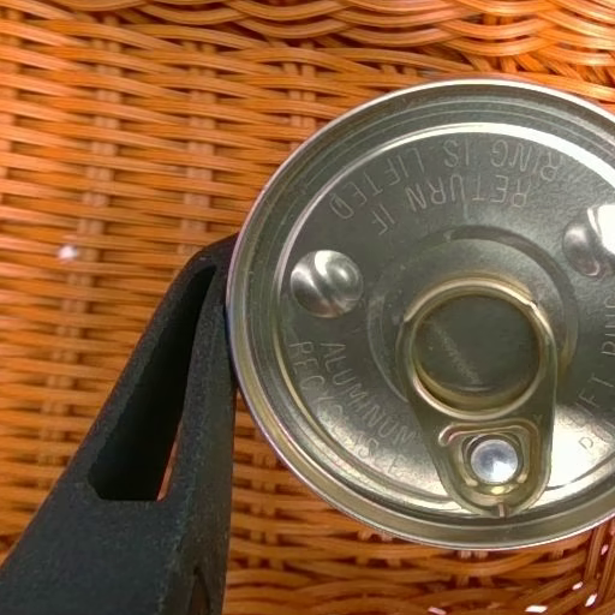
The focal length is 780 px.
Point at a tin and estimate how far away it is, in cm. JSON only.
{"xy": [477, 300], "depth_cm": 9.9}
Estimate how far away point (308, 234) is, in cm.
10.3
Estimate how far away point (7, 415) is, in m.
0.171
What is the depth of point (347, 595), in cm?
17.2
